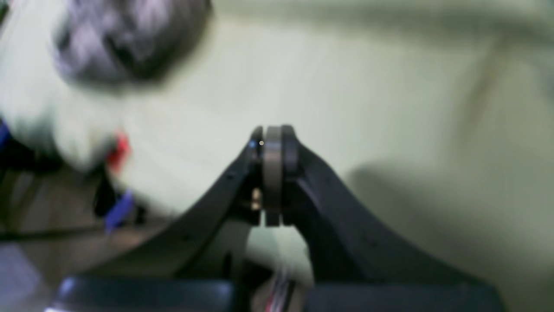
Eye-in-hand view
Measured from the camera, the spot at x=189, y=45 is 0.249m away.
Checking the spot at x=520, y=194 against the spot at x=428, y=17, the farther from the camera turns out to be the spot at x=428, y=17.
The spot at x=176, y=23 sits 0.238m from the camera.
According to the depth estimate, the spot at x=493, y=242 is 0.136m from the camera.
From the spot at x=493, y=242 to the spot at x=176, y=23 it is 0.309m.
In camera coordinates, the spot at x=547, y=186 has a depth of 0.131m.
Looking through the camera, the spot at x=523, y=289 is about 0.128m away.
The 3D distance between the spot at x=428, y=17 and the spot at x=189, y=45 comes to 0.217m.
